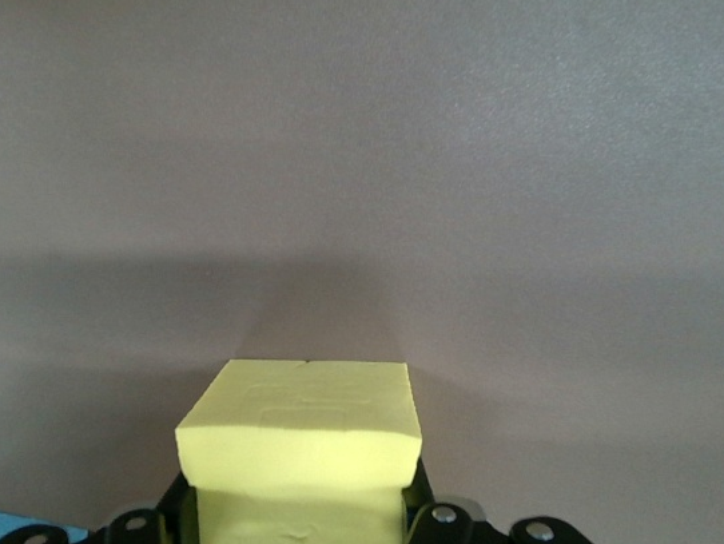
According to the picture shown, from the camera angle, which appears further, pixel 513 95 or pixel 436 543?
pixel 513 95

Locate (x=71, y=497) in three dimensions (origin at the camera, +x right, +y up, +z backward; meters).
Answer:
(-0.113, -0.088, -0.193)

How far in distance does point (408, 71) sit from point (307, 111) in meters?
0.034

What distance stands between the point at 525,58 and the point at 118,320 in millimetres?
162

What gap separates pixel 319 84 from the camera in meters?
0.166

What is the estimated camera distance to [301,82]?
0.166 m

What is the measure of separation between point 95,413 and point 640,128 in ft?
0.693

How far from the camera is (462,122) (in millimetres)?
166

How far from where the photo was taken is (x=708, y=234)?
0.550 ft

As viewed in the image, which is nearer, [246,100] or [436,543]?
[436,543]

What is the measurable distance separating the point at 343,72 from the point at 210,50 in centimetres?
4.4

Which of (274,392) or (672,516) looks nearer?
(274,392)

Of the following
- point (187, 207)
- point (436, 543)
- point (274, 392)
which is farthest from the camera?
point (187, 207)

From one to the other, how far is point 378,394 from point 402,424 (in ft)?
0.067

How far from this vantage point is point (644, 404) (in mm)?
177

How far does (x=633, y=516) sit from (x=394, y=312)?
4.40 inches

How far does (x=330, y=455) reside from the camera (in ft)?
0.420

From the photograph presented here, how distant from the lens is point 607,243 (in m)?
0.169

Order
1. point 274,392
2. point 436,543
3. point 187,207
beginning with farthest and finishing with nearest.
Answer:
point 187,207 → point 274,392 → point 436,543

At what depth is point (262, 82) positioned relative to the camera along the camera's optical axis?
0.167 m

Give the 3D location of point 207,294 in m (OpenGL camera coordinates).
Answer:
(-0.054, -0.008, -0.178)

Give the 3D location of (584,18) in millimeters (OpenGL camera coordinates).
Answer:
(67, 77, -160)

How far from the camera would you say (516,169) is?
167 millimetres
